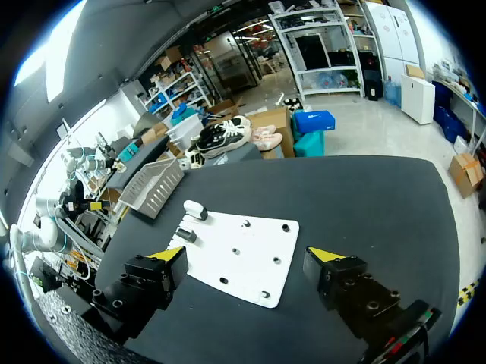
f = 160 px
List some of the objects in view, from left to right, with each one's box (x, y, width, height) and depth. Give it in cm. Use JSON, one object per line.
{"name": "gray plastic basket", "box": [119, 158, 65, 60], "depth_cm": 72.6}
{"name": "cardboard box", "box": [141, 122, 28, 23], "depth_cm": 206.8}
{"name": "white plastic bin", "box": [166, 114, 38, 37], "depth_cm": 164.3}
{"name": "white plastic board", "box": [169, 212, 130, 96], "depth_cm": 26.6}
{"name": "black sneaker", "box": [197, 123, 54, 35], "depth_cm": 77.7}
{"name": "black sneaker", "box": [199, 115, 52, 25], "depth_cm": 83.5}
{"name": "cardboard box", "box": [248, 107, 47, 51], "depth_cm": 112.5}
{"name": "pink shoe", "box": [252, 133, 30, 19], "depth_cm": 88.4}
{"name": "pink shoe", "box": [252, 125, 24, 16], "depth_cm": 97.6}
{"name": "cardboard box", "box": [261, 145, 23, 14], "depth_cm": 98.0}
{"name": "blue box", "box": [294, 131, 30, 26], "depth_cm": 112.7}
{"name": "blue box", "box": [295, 111, 40, 22], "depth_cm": 112.8}

